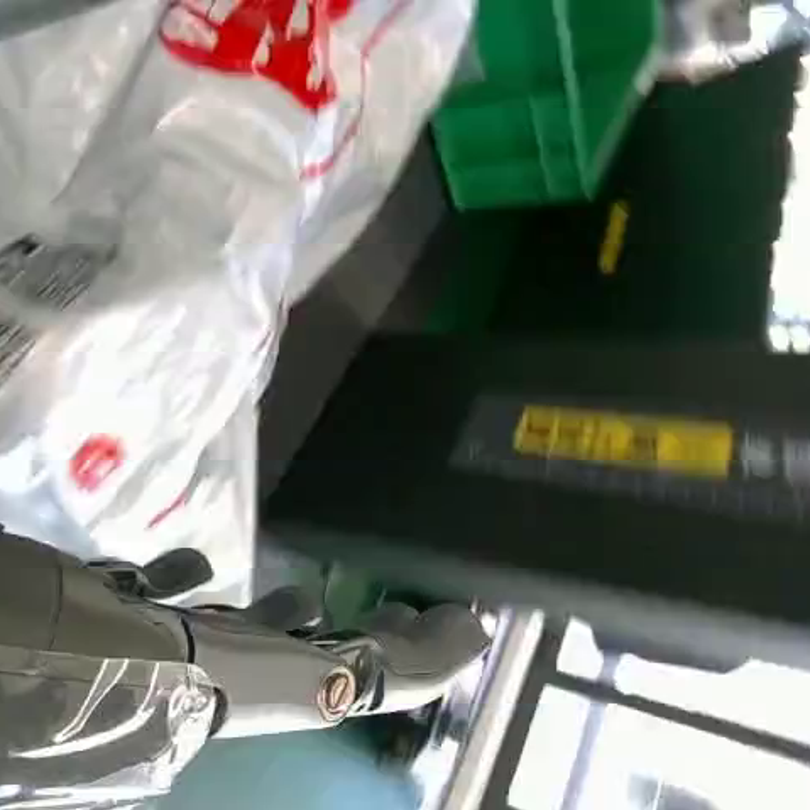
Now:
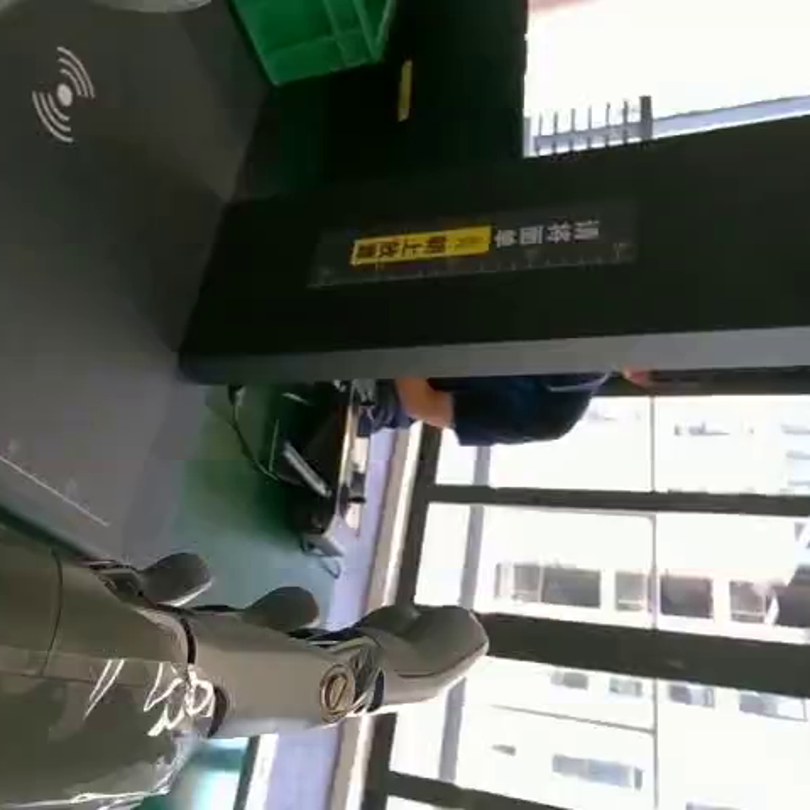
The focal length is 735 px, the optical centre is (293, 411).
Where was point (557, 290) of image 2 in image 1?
out of view
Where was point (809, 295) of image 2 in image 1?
out of view
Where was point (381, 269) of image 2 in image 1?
[555, 464]
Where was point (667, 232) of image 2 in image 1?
out of view
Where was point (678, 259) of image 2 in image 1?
out of view
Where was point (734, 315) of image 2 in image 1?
out of view
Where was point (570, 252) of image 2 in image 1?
out of view
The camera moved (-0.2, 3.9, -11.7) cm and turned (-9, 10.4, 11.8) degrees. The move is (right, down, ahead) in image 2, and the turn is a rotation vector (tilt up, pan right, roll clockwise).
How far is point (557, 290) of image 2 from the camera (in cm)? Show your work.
Same point in image 1: out of view, so can't triangulate
Depth ≈ 39.2 cm
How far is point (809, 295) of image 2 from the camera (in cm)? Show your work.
Same point in image 1: out of view, so can't triangulate
Depth ≈ 33.3 cm
